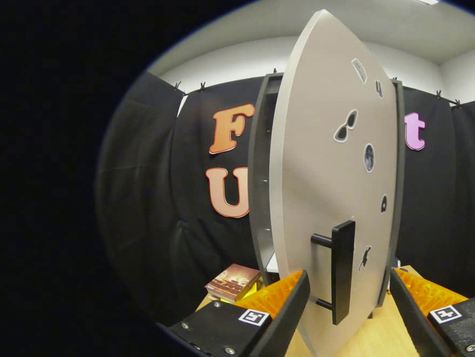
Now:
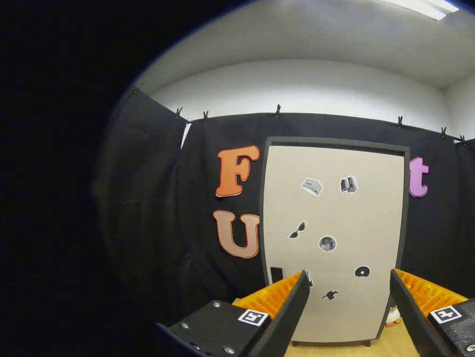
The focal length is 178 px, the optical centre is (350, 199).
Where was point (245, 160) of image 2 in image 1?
[240, 117]
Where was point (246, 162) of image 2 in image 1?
[241, 119]
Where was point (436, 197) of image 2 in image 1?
[433, 152]
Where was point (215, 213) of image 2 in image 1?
[208, 171]
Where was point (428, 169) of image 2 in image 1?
[424, 124]
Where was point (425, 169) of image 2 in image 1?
[422, 124]
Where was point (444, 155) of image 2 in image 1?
[440, 114]
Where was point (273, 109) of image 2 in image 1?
[269, 72]
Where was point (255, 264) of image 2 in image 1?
[246, 224]
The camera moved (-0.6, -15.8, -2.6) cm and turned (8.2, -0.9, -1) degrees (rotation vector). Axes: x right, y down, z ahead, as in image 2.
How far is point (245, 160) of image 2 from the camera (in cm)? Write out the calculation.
Same point in image 1: (240, 117)
Lens distortion: too large to triangulate
Depth by eye ~ 79.1 cm
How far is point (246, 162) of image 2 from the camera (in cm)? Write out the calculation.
Same point in image 1: (241, 119)
Lens distortion: too large to triangulate
Depth by eye ~ 79.4 cm
